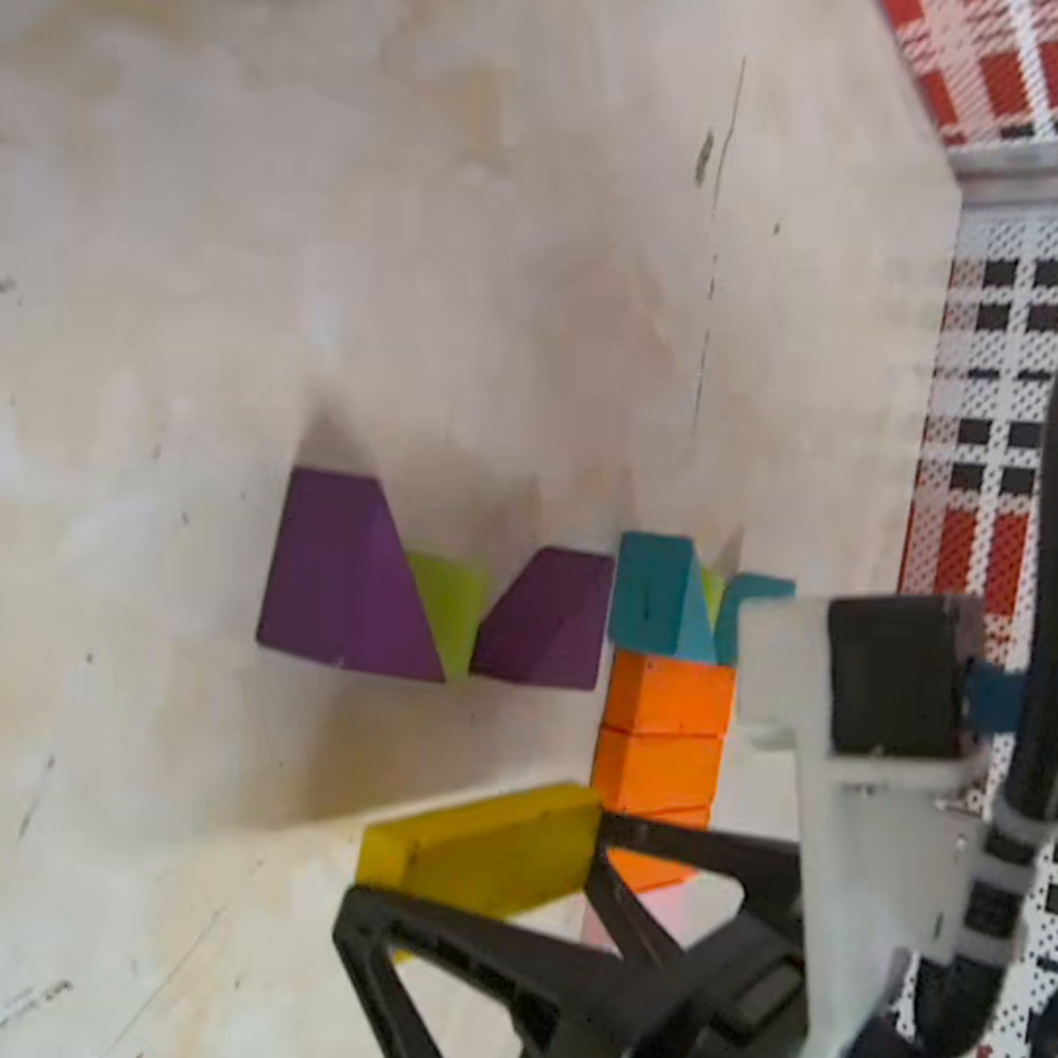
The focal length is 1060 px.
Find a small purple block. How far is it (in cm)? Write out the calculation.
Pixel: (543, 630)
Opposite edges: (533, 684), (556, 546)
Span in pixels = √((556 - 533)² + (684 - 546)²) = 140 px
Real span ≈ 4.4 cm
Depth = focal length · real span / span in pixels = 1060 · 4.4 / 140 = 33.3 cm
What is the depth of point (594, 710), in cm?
39.1
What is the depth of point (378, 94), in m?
0.261
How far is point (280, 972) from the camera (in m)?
0.273
